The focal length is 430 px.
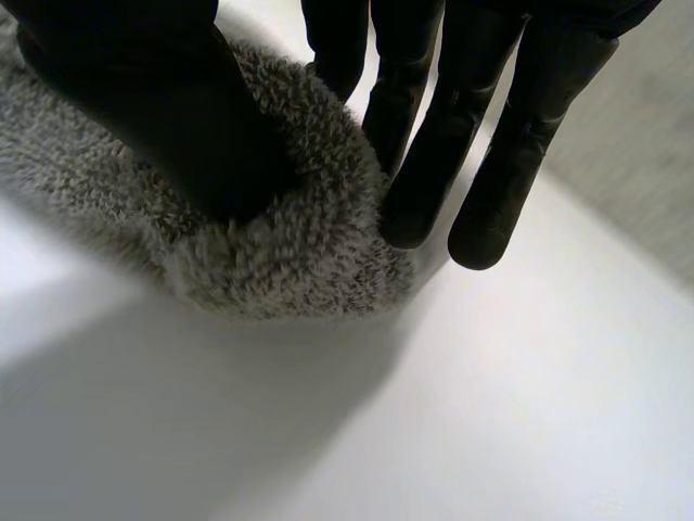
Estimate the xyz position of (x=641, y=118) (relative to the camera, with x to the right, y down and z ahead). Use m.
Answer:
(0.380, -0.176, 0.539)

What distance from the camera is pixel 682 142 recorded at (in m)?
0.527

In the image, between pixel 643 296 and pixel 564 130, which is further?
pixel 564 130

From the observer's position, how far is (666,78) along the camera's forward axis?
0.515 meters

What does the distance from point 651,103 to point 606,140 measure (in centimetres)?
6.1

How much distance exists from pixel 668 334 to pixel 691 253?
0.926 ft

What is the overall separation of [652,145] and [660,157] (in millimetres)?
19

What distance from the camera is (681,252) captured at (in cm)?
56.5

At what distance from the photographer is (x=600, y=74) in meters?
0.545

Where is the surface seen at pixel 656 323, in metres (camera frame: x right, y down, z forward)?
(0.269, 0.058, 0.363)

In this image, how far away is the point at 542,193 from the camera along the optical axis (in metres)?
0.523

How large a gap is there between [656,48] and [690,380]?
1.352ft

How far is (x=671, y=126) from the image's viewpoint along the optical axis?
0.527 meters

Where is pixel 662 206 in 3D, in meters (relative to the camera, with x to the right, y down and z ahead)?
(0.421, -0.066, 0.559)

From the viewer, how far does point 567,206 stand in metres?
0.541

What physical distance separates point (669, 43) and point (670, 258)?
271 millimetres

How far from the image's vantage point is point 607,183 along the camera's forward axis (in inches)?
22.83

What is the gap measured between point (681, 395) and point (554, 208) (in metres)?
0.259

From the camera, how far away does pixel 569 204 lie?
55.9 cm
